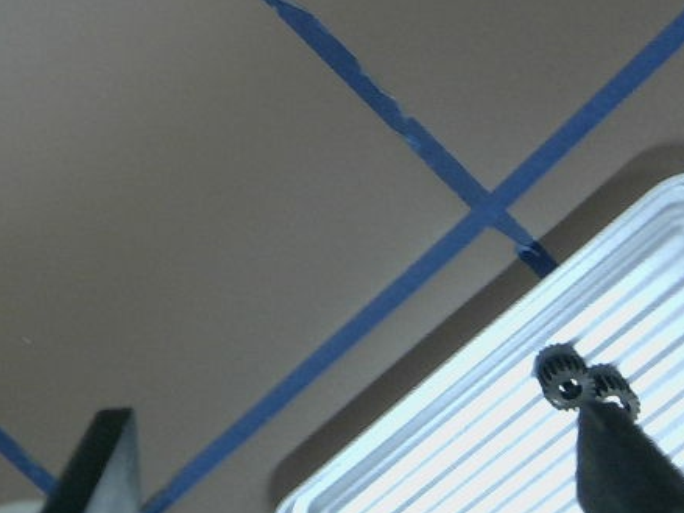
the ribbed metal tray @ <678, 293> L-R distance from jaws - right 14.7 cm
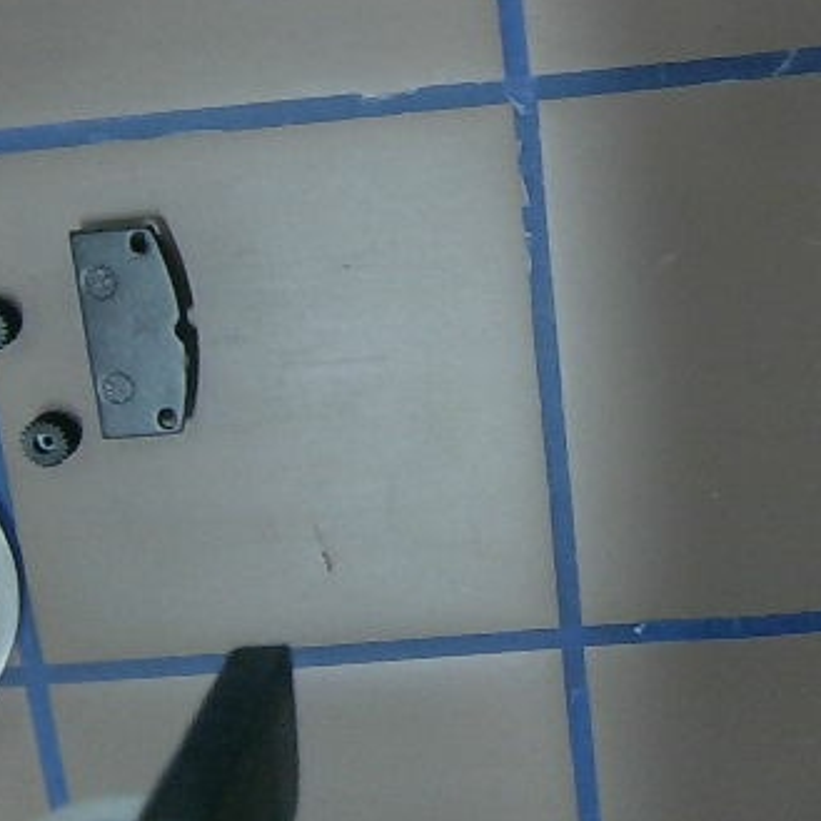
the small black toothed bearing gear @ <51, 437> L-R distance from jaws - left 22.4 cm
